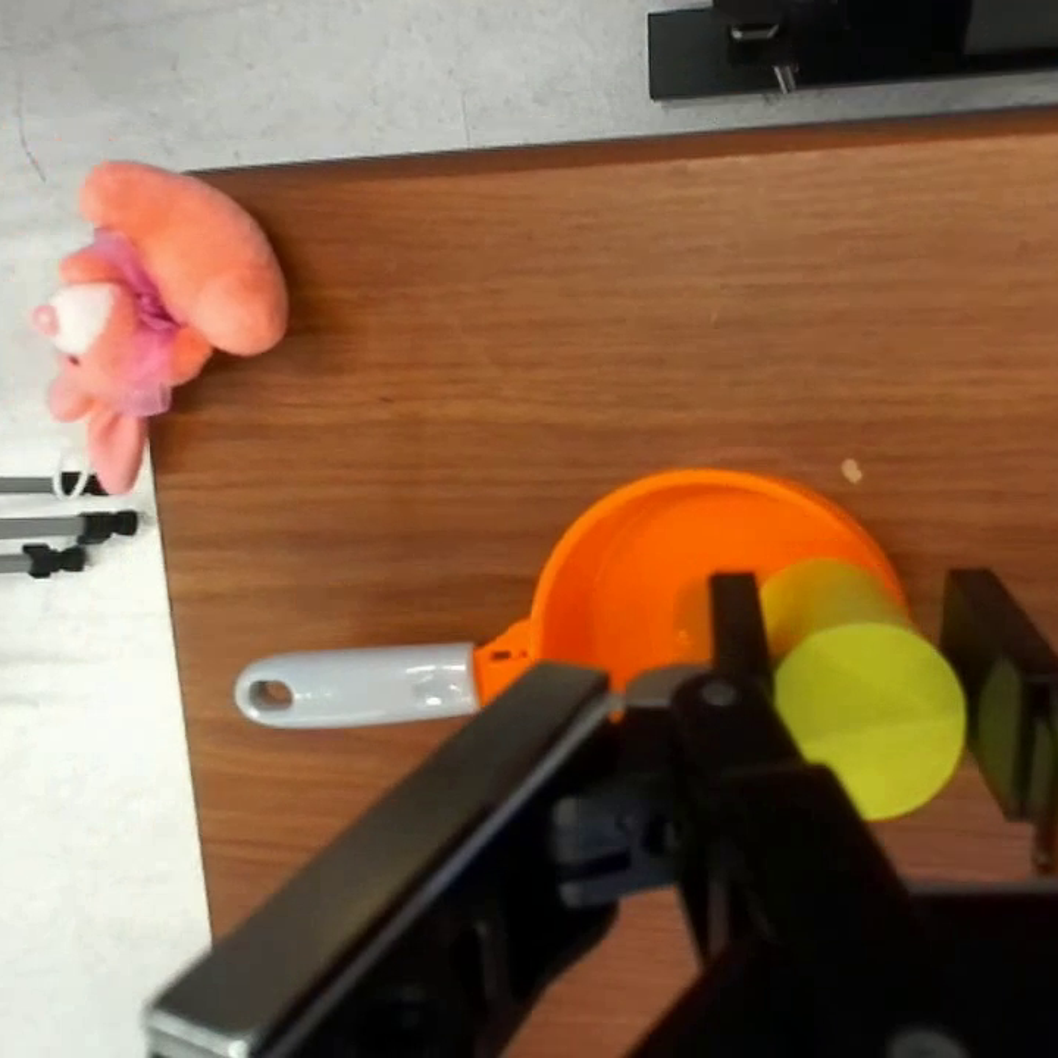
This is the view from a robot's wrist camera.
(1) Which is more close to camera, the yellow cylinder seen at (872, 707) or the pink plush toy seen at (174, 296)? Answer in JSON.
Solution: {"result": "yellow cylinder"}
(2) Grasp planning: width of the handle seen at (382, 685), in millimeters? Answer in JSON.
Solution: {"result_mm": 19}
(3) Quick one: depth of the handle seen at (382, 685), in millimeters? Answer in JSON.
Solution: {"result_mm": 269}
